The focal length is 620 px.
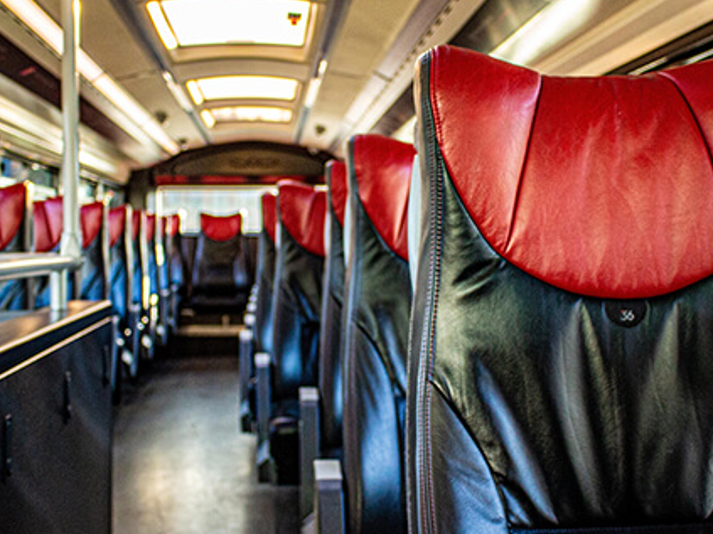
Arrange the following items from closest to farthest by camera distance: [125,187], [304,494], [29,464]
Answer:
[29,464], [304,494], [125,187]

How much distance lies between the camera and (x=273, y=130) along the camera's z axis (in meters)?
10.3

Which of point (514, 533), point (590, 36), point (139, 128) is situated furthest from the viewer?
point (139, 128)

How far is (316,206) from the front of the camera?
3321 millimetres

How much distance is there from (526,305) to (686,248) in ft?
0.83

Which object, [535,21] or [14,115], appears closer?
[535,21]

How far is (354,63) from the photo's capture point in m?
5.69

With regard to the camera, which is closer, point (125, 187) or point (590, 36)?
point (590, 36)

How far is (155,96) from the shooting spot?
6834mm

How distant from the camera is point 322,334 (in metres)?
2.34

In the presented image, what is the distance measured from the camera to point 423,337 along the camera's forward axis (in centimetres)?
94

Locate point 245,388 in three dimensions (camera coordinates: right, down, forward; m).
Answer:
(-0.62, 0.67, 3.48)

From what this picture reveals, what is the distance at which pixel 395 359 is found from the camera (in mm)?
1591

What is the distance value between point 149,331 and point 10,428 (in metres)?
4.85

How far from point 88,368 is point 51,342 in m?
0.31

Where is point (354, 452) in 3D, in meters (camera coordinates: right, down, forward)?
(0.00, 0.43, 1.47)

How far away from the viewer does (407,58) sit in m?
5.16

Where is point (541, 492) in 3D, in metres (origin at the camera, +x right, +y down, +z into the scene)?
(0.27, 0.33, 0.91)

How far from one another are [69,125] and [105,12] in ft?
9.10

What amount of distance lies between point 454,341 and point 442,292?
74mm

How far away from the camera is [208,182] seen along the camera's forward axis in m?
11.6

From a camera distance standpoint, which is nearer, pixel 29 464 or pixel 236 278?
pixel 29 464

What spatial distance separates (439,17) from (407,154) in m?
2.75
